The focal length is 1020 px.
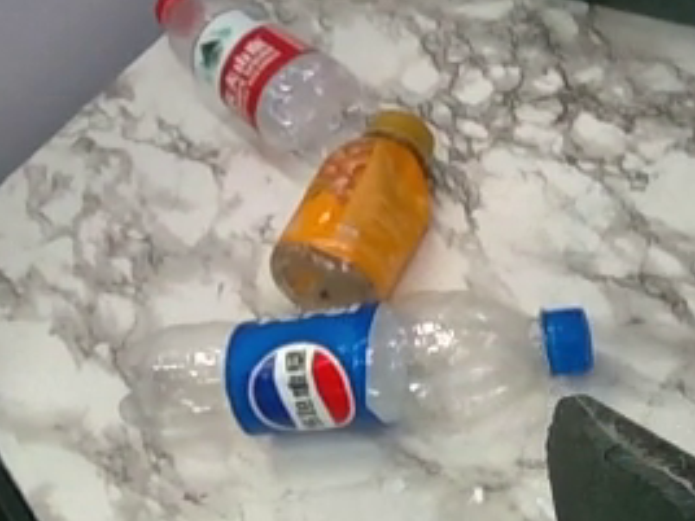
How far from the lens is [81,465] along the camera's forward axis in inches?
22.49

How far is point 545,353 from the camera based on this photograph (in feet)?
1.495

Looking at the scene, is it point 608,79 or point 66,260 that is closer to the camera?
point 608,79

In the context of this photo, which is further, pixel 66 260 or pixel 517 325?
pixel 66 260

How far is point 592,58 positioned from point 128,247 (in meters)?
0.314

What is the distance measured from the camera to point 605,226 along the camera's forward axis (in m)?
0.522

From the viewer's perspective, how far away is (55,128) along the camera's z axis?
32.84 inches

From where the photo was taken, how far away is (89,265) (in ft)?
2.218

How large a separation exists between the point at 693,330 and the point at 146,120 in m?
0.434

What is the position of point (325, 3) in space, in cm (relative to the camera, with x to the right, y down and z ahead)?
(-1.7, -18.5, 74.0)

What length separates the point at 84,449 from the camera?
0.578 metres

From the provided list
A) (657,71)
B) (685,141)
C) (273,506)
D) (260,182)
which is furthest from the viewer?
(260,182)

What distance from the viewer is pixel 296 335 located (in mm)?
486

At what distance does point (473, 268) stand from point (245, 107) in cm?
18.5

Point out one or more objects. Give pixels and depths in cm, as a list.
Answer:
- orange bottle (356, 211): 51.9 cm
- Pepsi bottle (374, 366): 46.7 cm
- red-labelled bottle (263, 76): 61.6 cm

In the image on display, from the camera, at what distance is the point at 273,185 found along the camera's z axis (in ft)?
2.118

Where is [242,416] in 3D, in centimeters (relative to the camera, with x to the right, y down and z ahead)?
(-5.1, 7.6, 49.2)

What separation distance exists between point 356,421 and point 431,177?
171mm
